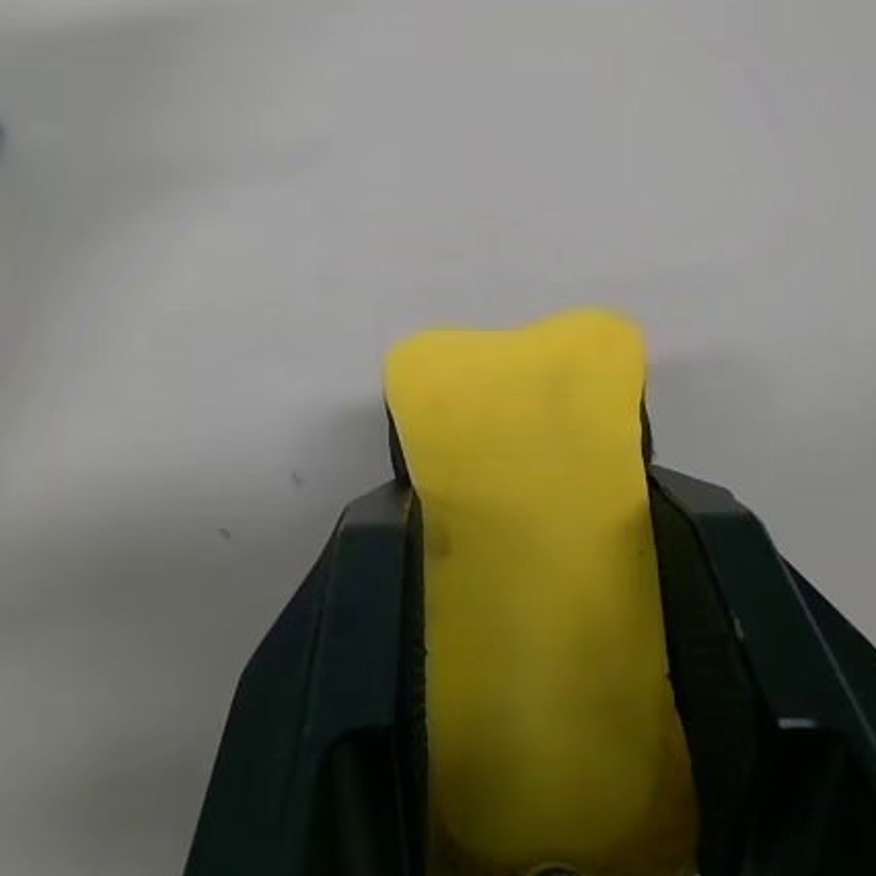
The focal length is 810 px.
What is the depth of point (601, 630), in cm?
8.4
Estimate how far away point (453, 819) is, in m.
0.077
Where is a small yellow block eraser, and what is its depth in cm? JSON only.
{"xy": [539, 636], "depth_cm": 8.4}
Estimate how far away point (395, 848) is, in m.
0.065
